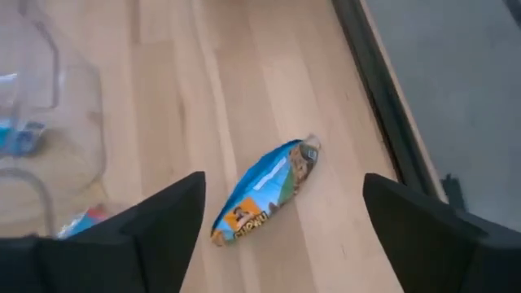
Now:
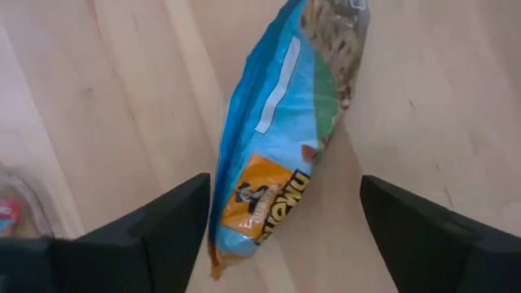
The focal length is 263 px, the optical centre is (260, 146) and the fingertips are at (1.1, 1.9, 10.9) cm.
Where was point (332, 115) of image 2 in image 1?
[287, 194]
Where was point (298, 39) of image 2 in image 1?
[285, 158]
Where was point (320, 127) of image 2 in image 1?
[280, 197]
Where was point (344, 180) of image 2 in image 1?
[293, 235]
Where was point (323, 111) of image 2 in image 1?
[284, 191]
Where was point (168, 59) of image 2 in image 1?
[215, 160]
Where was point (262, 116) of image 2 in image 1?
[258, 183]
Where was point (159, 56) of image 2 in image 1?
[211, 159]
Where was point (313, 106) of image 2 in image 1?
[281, 187]
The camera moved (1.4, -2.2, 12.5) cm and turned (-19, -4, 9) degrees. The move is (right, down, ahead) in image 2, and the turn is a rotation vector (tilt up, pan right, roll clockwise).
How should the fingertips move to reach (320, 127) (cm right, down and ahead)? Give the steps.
In image 1: (280, 197)
Lens distortion: small, but there's too little parallax to triangulate reliably
Estimated depth: about 9.0 cm
Right of the camera = (x - centre x) * depth / focal length = (320 - 260) * 9.0 / 263 = 2.1 cm
Down from the camera = (y - centre y) * depth / focal length = (127 - 146) * 9.0 / 263 = -0.7 cm
From the fingertips = (right, down, depth) - fingertips = (2.1, -0.7, 9.0) - (1.1, 1.9, 10.9) = (1.0, -2.6, -1.9) cm
Would the fingertips close on that exact spot? no
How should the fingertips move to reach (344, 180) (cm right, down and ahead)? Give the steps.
In image 1: (293, 235)
Lens distortion: small
Without the rotation = (293, 235) rotated by (19, 4, -9) degrees = (316, 138)
Shift in y = 138 - 180 = -42 px
Pixels from centre = 138 - 146 = -8 px
Depth = (focal length * move down - pixels from centre * move ahead) / shift = (263 * (-2.2) - (-8) * 12.5) / (-42) = (-578.6 - (-100)) / (-42) = -478.6 / (-42) = 11.4 cm
Right of the camera = (x - centre x) * depth / focal length = (344 - 260) * 11.4 / 263 = 3.6 cm
Down from the camera = (y - centre y) * depth / focal length = (180 - 146) * 11.4 / 263 = 1.5 cm
From the fingertips = (right, down, depth) - fingertips = (3.6, 1.5, 11.4) - (1.1, 1.9, 10.9) = (2.5, -0.4, 0.5) cm
Would the fingertips close on that exact spot? maybe
